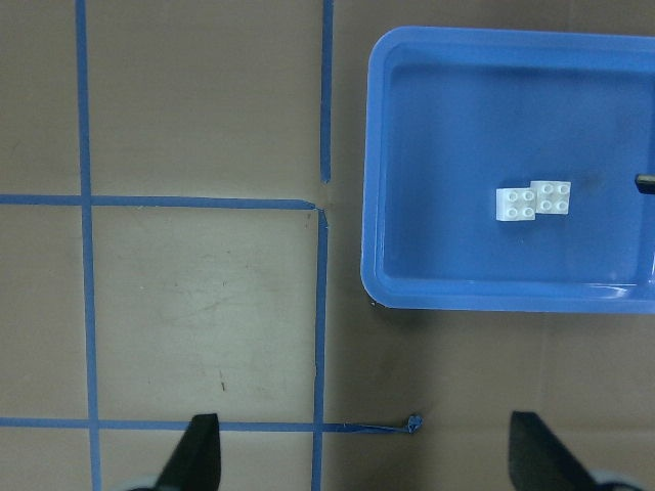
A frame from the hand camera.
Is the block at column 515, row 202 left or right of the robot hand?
right
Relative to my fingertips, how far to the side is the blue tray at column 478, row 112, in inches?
5.2 in right
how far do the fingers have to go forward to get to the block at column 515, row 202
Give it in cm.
approximately 31.5 cm
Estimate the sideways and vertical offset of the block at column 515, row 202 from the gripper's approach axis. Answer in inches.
6.5 in right, then 2.6 in up
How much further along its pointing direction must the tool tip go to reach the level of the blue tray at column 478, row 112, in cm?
approximately 33.4 cm
